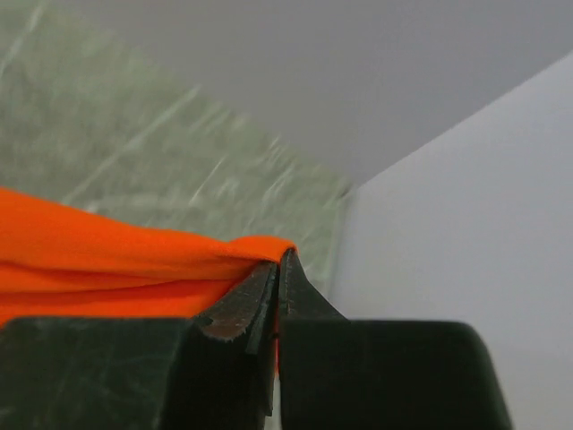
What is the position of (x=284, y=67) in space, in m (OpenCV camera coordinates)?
(-0.014, -0.220, 0.531)

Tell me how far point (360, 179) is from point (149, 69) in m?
0.430

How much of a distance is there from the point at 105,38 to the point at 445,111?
0.543 meters

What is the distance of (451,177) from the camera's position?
49.7 cm

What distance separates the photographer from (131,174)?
0.512 metres

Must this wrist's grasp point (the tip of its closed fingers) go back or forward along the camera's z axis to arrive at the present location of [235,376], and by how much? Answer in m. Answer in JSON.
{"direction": "back", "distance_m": 0.096}

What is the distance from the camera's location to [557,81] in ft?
1.346

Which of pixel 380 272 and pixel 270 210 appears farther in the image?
pixel 270 210

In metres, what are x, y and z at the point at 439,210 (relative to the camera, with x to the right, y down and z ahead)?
(0.203, -0.004, 0.490)

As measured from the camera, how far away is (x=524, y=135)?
41.8 cm

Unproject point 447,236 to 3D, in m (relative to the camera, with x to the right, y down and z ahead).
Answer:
(0.199, 0.029, 0.455)

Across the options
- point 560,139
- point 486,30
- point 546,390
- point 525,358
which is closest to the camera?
point 546,390

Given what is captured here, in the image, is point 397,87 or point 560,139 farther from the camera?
point 397,87

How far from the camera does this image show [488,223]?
0.408 m

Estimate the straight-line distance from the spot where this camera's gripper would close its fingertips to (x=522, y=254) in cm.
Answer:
31.6

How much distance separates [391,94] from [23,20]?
0.557 metres

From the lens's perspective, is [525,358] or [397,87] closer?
[525,358]

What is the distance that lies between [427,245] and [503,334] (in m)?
0.163

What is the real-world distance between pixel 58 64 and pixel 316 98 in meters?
0.391

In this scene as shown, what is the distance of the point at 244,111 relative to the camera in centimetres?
62.2

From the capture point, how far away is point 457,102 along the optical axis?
511mm

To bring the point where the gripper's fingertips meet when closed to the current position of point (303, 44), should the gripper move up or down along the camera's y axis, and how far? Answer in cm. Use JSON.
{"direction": "up", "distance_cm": 25.6}

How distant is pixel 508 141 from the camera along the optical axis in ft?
1.425

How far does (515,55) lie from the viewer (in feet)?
1.437

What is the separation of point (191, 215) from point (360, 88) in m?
0.321

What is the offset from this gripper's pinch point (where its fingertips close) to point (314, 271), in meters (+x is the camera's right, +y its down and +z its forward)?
(0.042, 0.084, 0.468)

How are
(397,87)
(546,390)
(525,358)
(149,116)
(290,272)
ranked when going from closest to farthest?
(290,272) < (546,390) < (525,358) < (397,87) < (149,116)
